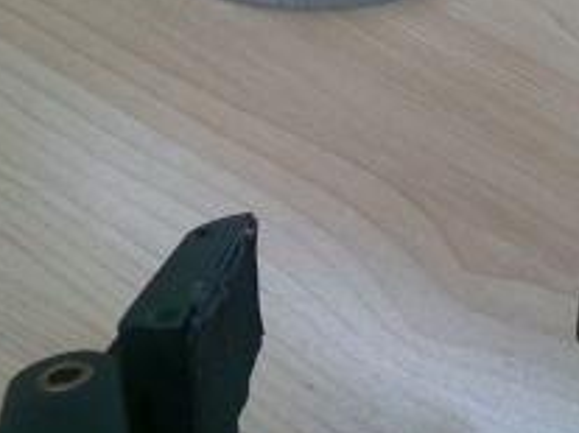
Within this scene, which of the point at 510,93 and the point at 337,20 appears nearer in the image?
the point at 510,93

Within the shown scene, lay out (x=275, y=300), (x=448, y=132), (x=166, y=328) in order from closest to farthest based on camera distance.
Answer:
(x=166, y=328)
(x=275, y=300)
(x=448, y=132)

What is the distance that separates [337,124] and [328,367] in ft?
0.27

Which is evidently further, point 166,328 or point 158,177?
point 158,177

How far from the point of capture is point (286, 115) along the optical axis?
0.21 meters

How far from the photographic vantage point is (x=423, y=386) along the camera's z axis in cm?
16.0

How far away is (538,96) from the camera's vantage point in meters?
0.20

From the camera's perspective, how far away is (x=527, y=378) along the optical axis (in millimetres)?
159

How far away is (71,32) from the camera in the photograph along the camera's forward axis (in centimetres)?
23.2

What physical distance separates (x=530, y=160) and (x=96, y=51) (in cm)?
15.6

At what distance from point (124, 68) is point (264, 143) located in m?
0.06

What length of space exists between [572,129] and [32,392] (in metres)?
0.18

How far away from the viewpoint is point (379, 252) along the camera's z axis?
18.0cm

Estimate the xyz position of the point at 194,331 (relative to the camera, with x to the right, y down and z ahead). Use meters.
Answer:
(-0.011, 0.013, 0.071)

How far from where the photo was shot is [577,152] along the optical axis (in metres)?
0.19

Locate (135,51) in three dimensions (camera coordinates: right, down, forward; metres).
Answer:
(-0.054, -0.059, 0.225)

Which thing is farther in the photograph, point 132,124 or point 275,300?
point 132,124

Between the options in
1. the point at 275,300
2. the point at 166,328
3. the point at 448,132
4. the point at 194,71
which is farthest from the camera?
the point at 194,71

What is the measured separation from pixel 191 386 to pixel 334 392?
98 mm

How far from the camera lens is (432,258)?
7.00 inches

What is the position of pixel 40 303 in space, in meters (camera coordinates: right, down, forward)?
(-0.070, 0.025, 0.182)

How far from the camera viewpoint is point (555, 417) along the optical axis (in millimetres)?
153

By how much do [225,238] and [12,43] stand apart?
0.18 metres
